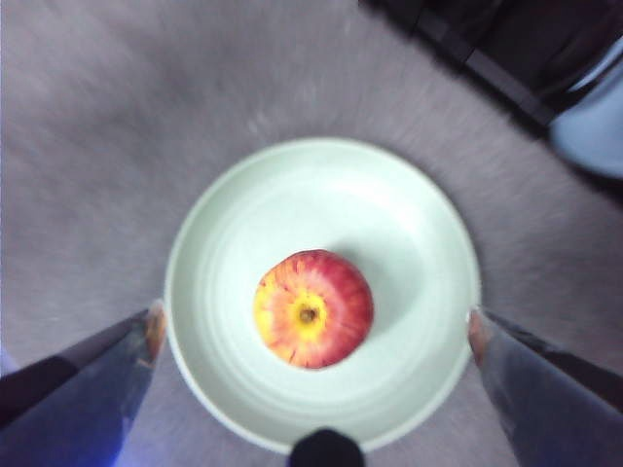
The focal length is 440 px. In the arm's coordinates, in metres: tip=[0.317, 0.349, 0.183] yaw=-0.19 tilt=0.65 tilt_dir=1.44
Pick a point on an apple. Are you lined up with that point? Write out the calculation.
Apple: pixel (314, 307)
Where the gripper would land, going straight down: (326, 333)
Error right in the image ≈ -0.007 m
Error up in the image ≈ 0.013 m
Image right, in the arm's axes = (cos(yaw), sin(yaw)) = (cos(-0.19), sin(-0.19)) = (0.982, -0.189)
Image up, in the arm's axes = (-sin(yaw), cos(yaw)) = (0.189, 0.982)
Move = error right * image right + error up * image up = -0.007 * (0.982, -0.189) + 0.013 * (0.189, 0.982) = (-0.004, 0.014) m
Goal = tip + move = (0.317, 0.349) + (-0.004, 0.014) = (0.313, 0.363) m
Length of the move = sqrt((-0.004)^2 + 0.014^2) = 0.015 m
Lined up (within 0.02 m)? 0.015 < 0.02, so yes
